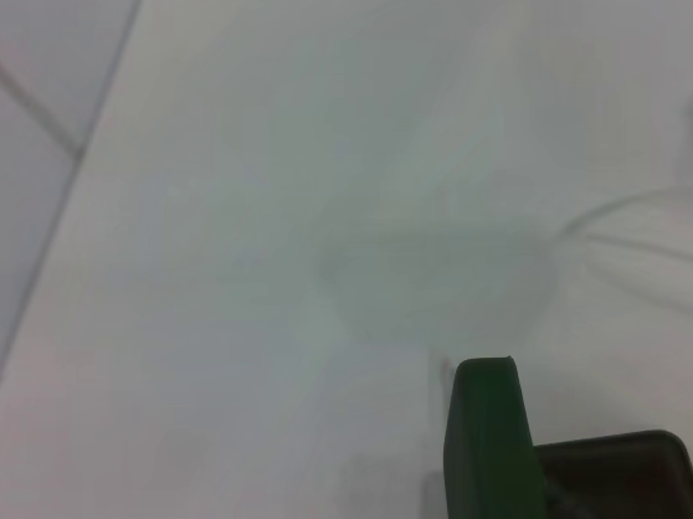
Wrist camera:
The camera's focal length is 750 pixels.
1. What distance is the surface at (133, 277) from the camera at? No need to be exact. Say it as you would aloud.
Forty centimetres
2. Distance of the surface at (622, 315) from the lens? No need to be exact. Say it as you would aloud.
Thirty-one centimetres
3. Kindly provide the distance between the surface at (576, 433) and the surface at (117, 119). No need to be exact. Say it as you would aloud.
Thirty-two centimetres
4. What is the depth value of the surface at (42, 509)? No need to be exact. Say it as you would aloud.
Thirty-four centimetres
5. Estimate depth: the surface at (335, 335). No need to be exact. Say it as you would aloud.
Thirty-four centimetres
6. How far does the camera sit from the surface at (117, 119)? No need to be exact. Say it as you would aloud.
Forty-six centimetres
7. Can you tell me which is farther away, the surface at (576, 433) or the surface at (237, 381)?
The surface at (237, 381)
